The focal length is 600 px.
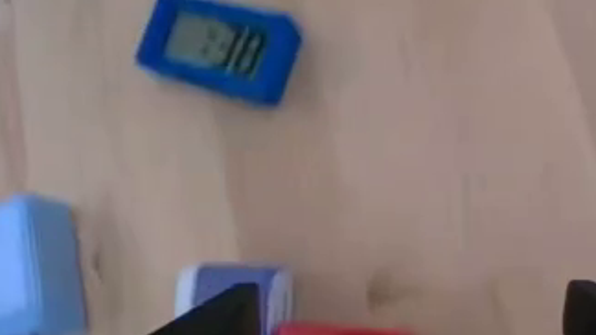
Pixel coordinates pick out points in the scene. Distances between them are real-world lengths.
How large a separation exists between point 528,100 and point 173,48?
14.6 cm

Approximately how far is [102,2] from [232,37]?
81mm

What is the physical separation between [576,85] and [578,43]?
0.017m

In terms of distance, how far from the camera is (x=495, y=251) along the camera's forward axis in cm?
20.8

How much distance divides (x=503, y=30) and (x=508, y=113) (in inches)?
1.32

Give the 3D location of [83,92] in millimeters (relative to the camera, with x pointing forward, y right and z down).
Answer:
(286, -96, -33)

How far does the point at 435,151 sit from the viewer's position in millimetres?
225

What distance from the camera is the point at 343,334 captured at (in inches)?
7.60

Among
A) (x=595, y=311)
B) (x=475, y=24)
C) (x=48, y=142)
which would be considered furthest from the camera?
(x=48, y=142)

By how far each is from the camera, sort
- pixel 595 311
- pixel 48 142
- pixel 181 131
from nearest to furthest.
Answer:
pixel 595 311 → pixel 181 131 → pixel 48 142

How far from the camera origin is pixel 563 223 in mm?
203

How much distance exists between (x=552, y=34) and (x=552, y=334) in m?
0.111

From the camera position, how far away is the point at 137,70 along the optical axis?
0.279 m

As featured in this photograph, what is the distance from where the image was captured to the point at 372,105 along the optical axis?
9.36 inches

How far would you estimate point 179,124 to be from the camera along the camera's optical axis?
0.265m

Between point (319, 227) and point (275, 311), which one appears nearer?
point (275, 311)

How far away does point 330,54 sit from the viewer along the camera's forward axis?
0.250 m

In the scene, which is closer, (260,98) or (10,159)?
(260,98)

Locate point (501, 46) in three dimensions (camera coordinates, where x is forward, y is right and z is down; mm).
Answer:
(226, 78, -46)

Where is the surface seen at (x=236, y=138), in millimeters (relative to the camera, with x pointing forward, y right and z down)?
(254, -25, -11)

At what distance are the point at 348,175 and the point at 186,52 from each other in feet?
0.284

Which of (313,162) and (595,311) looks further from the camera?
(313,162)

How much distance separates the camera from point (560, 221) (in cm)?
20.3
